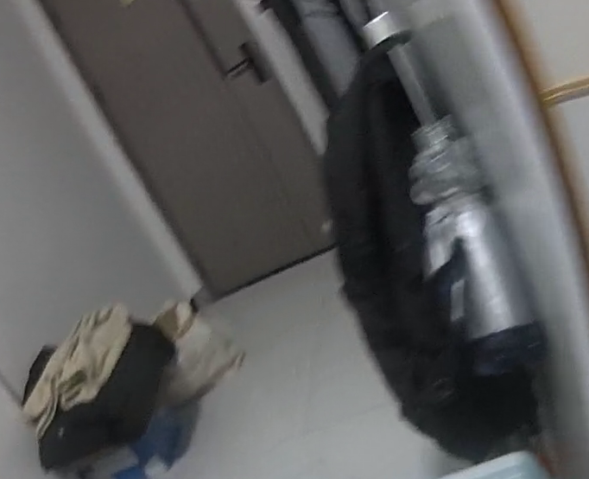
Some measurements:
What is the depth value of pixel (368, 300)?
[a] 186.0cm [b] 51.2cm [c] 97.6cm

[b] 51.2cm

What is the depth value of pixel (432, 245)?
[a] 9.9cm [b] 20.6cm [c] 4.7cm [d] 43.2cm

[d] 43.2cm

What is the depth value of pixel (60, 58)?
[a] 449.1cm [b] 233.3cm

[b] 233.3cm

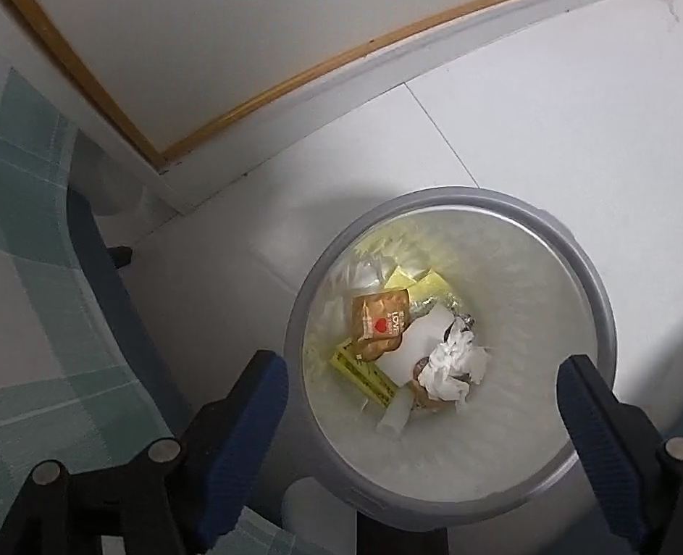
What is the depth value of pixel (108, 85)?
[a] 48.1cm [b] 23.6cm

[b] 23.6cm

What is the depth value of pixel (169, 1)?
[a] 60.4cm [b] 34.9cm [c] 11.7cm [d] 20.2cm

[d] 20.2cm

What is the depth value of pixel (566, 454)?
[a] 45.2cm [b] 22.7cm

[b] 22.7cm

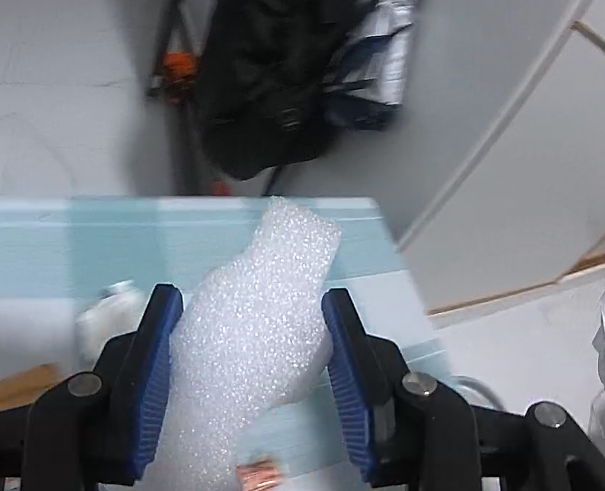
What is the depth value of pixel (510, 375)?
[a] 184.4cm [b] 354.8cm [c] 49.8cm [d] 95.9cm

[d] 95.9cm

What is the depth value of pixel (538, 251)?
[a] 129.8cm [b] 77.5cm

[b] 77.5cm

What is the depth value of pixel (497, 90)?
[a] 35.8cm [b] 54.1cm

[a] 35.8cm

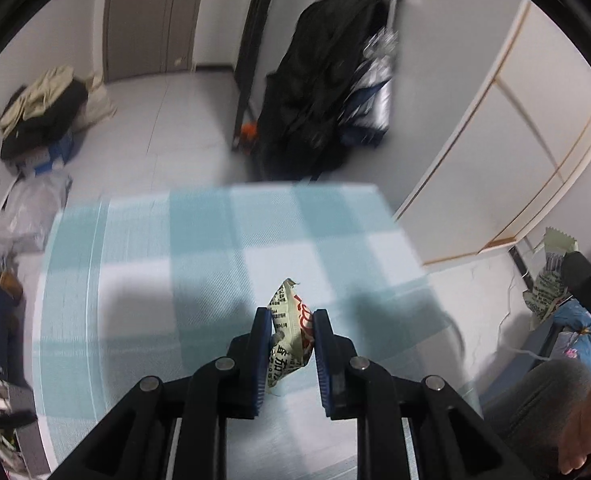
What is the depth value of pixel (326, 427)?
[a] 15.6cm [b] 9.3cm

[a] 15.6cm

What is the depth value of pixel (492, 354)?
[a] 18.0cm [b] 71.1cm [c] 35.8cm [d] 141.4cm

[b] 71.1cm

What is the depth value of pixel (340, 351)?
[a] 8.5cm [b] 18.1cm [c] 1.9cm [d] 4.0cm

[a] 8.5cm

